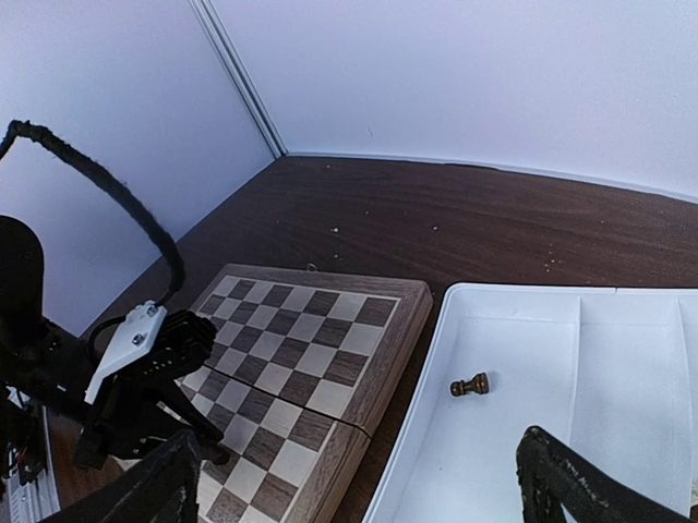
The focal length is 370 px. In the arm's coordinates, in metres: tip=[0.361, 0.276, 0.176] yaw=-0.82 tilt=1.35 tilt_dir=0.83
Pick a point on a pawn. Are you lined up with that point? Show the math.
Pawn: pixel (478, 386)
Going straight down, the gripper lands: below the image
Gap right in the image ~ 0.036 m
Gap up in the image ~ 0.097 m
Image right, in the arm's axes = (cos(yaw), sin(yaw)) = (cos(-0.82), sin(-0.82)) = (0.682, -0.731)
Image up, in the arm's axes = (-sin(yaw), cos(yaw)) = (0.731, 0.682)
Move = gap right * image right + gap up * image up = 0.036 * (0.682, -0.731) + 0.097 * (0.731, 0.682) = (0.095, 0.040) m
Goal = tip + move = (0.361, 0.276) + (0.095, 0.040) = (0.456, 0.316) m
Length of the move = sqrt(0.095**2 + 0.040**2) = 0.103 m
Lined up (within 0.02 m)? 0.103 >= 0.02, so no
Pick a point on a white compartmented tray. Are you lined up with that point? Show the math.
White compartmented tray: pixel (594, 365)
Going straight down, the gripper lands: below the image
Gap right in the image ~ 0.126 m
Gap up in the image ~ 0.091 m
Image right, in the arm's axes = (cos(yaw), sin(yaw)) = (cos(-0.82), sin(-0.82)) = (0.682, -0.731)
Image up, in the arm's axes = (-sin(yaw), cos(yaw)) = (0.731, 0.682)
Move = gap right * image right + gap up * image up = 0.126 * (0.682, -0.731) + 0.091 * (0.731, 0.682) = (0.152, -0.030) m
Goal = tip + move = (0.361, 0.276) + (0.152, -0.030) = (0.513, 0.246) m
Length of the move = sqrt(0.152**2 + (-0.030)**2) = 0.155 m
Lined up (within 0.02 m)? 0.155 >= 0.02, so no
